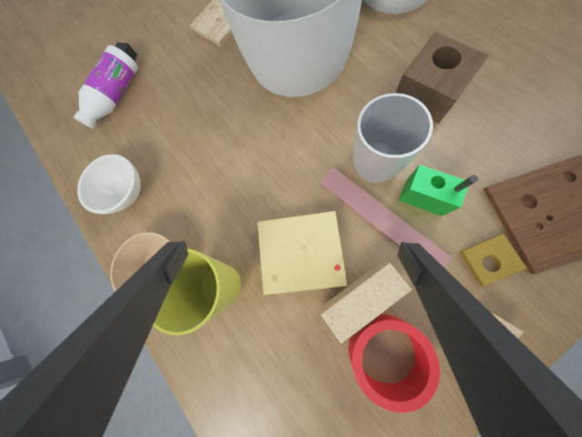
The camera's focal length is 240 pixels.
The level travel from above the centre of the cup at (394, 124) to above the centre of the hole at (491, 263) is 21.1 cm.
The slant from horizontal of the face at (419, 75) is 0°.
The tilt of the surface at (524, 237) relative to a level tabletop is 0°.
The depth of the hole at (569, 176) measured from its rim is 0.6 cm.
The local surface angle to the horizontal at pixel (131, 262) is 72°.
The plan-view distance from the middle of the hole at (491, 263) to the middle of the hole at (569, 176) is 16.9 cm.
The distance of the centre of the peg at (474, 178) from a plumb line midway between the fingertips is 21.2 cm.
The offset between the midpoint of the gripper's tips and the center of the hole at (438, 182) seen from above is 19.7 cm.
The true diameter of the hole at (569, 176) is 1.6 cm.
